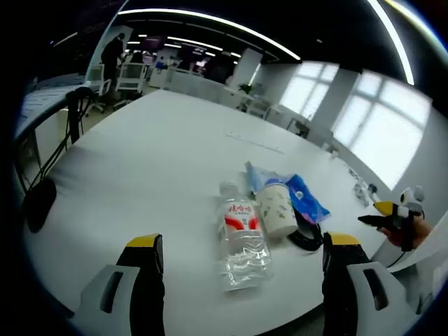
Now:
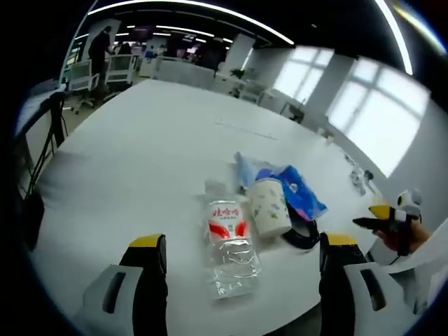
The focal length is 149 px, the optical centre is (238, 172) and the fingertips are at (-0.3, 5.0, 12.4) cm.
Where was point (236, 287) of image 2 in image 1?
[247, 279]
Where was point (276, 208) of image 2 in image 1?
[283, 209]
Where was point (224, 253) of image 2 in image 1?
[239, 243]
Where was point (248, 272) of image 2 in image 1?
[258, 266]
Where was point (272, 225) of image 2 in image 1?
[280, 224]
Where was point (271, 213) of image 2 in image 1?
[279, 213]
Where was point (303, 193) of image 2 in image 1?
[308, 200]
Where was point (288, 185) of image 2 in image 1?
[294, 192]
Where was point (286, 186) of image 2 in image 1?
[292, 193]
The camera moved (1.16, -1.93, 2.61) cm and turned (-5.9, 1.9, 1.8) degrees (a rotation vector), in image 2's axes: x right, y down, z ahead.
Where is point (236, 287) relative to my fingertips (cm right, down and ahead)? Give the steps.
In image 1: (247, 279)
Lens distortion: too large to triangulate
Estimated depth ≈ 14.3 cm
Right of the camera ≈ -0.3 cm
Down from the camera ≈ 14.1 cm
From the fingertips = (right, down, depth) − fingertips = (-0.3, 14.1, 14.3) − (-0.3, 5.0, 12.4) = (0.0, 9.1, 1.9) cm
Between the fingers? no
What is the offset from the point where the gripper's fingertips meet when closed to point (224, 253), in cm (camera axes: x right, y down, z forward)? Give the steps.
In image 1: (239, 243)
Lens distortion: too large to triangulate
Estimated depth ≈ 13.8 cm
Right of the camera ≈ -1.4 cm
Down from the camera ≈ 8.5 cm
From the fingertips = (right, down, depth) − fingertips = (-1.4, 8.5, 13.8) − (-0.3, 5.0, 12.4) = (-1.1, 3.5, 1.4) cm
Between the fingers? no
